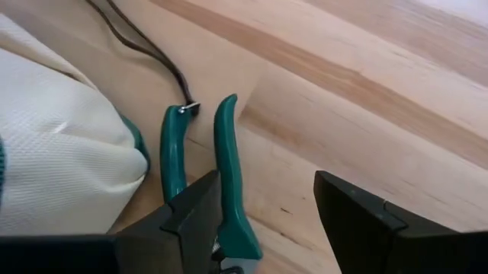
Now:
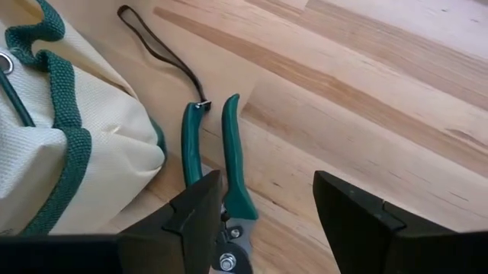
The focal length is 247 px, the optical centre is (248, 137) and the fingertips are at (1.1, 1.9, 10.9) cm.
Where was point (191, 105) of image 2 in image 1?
[172, 109]
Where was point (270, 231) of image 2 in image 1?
[277, 271]
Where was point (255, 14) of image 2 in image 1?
out of view
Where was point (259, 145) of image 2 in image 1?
[262, 161]
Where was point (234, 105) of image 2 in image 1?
[230, 107]
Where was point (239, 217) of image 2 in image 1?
[238, 256]
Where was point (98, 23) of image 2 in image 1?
out of view
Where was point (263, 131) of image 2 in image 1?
[267, 142]
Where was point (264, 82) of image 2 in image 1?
[268, 79]
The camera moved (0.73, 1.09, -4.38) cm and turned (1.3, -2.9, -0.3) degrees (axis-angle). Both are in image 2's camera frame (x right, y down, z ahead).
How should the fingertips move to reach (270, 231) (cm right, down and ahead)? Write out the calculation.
Match in image 1: (277, 271)
Lens distortion: small
Without the rotation = (277, 271) rotated by (-1.3, 2.9, 0.3) degrees = (289, 280)
Disparity in y = 280 − 231 = 49 px
Pixels from centre = 280 − 137 = 143 px
Depth = (focal length × move down − pixels from centre × move ahead) / disparity = (247 × 1.09 − 143 × (-4.38)) / 49 = (269.23 − (-626.34)) / 49 = 895.57 / 49 = 18.3 cm
Right of the camera = (x − centre x) × depth / focal length = (270 − 248) × 18.3 / 247 = 1.6 cm
Down from the camera = (y − centre y) × depth / focal length = (231 − 137) × 18.3 / 247 = 7.0 cm
From the fingertips = (right, down, depth) − fingertips = (1.6, 7.0, 18.3) − (1.1, 1.9, 10.9) = (0.5, 5.1, 7.4) cm
Between the fingers? no
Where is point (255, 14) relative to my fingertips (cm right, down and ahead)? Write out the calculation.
Match in image 1: out of view, so can't triangulate
Estimated depth ≈ 19.7 cm
Right of the camera = (x − centre x) × depth / focal length = (255 − 248) × 19.7 / 247 = 0.6 cm
Down from the camera = (y − centre y) × depth / focal length = (14 − 137) × 19.7 / 247 = -9.8 cm
From the fingertips = (right, down, depth) − fingertips = (0.6, -9.8, 19.7) − (1.1, 1.9, 10.9) = (-0.5, -11.7, 8.8) cm
Between the fingers? no
